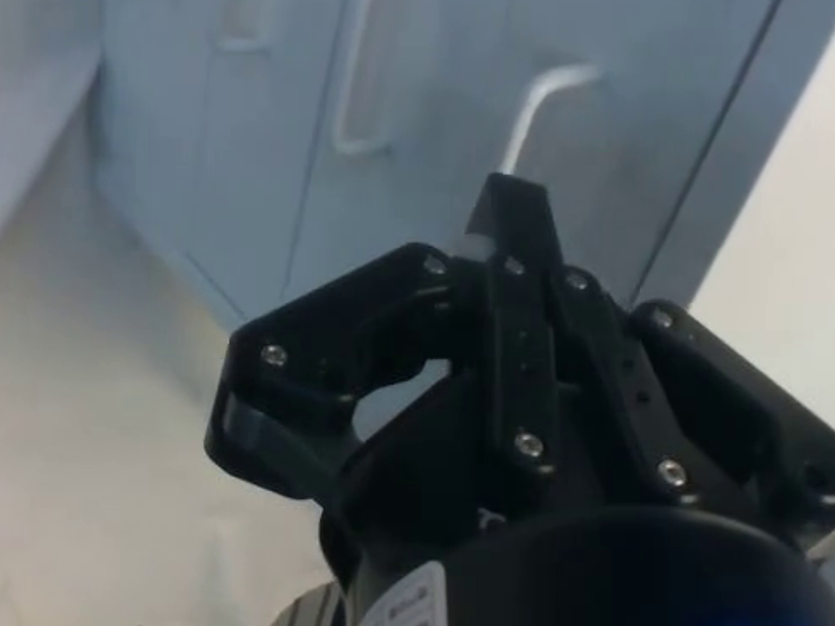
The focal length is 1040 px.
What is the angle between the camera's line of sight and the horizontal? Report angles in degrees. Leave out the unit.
32
